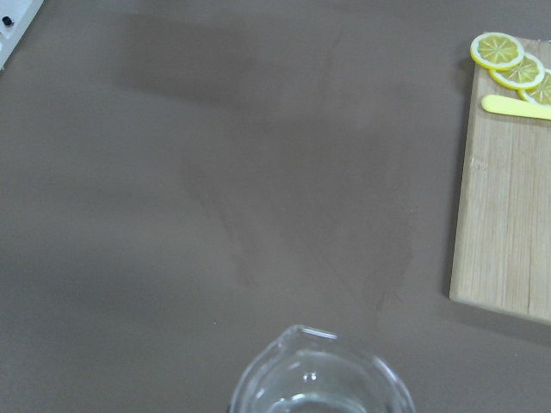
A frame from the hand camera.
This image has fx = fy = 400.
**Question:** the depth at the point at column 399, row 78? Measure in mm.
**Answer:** About 475mm from the camera.

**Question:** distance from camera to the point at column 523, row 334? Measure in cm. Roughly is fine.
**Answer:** Roughly 36cm.

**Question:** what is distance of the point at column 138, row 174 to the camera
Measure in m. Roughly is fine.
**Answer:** The camera is 0.44m from the point at column 138, row 174.

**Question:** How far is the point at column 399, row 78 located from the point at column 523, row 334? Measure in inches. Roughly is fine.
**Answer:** approx 12in

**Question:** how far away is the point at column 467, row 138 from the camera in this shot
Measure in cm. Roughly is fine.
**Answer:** I'd say 43cm.

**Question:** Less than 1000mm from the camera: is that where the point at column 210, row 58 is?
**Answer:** yes

